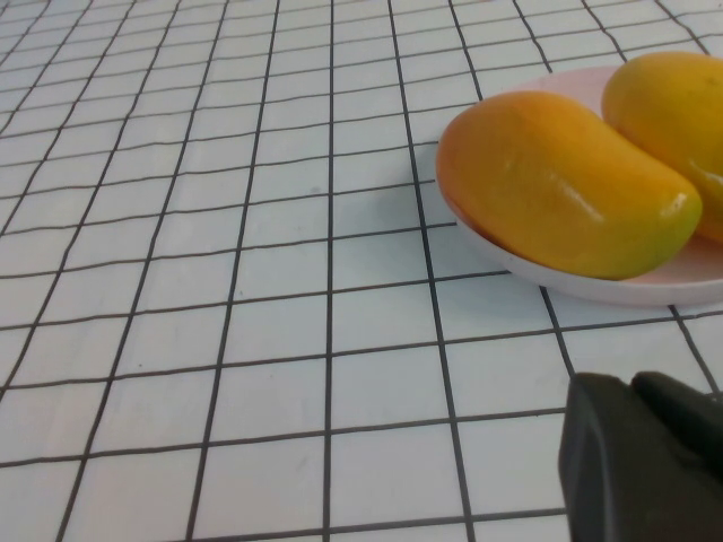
Q: Distance from the pink plate at (610, 288) to the spot at pixel (69, 237) (inches)? No need to be exact. Digits only.
A: 12
Q: depth of the spot at pixel (296, 379)
Answer in inches. No need to be exact. Digits only.
A: 12
Q: Where along the depth axis is the pink plate at (610, 288), counting from the camera (inches)? No need to be exact. Digits only.
A: 11
Q: Is it the spot at pixel (416, 489) or the spot at pixel (628, 82) that's farther from the camera?
A: spot at pixel (628, 82)
Q: Between the spot at pixel (298, 322) and the spot at pixel (69, 237), which is at greater depth?
A: spot at pixel (69, 237)
Q: The spot at pixel (487, 181) is how far from the camera (inches)? No need to be exact. Digits only.
A: 12
